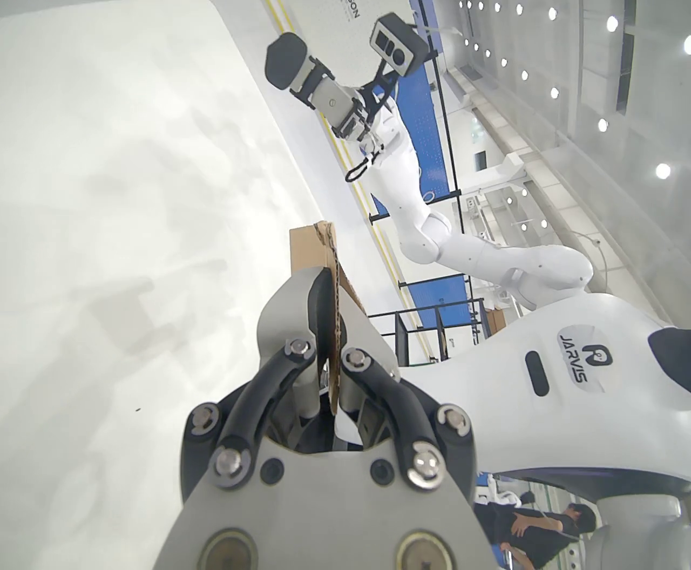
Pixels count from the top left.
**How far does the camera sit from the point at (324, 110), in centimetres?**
33.7 cm

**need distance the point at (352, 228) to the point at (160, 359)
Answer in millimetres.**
2816 mm

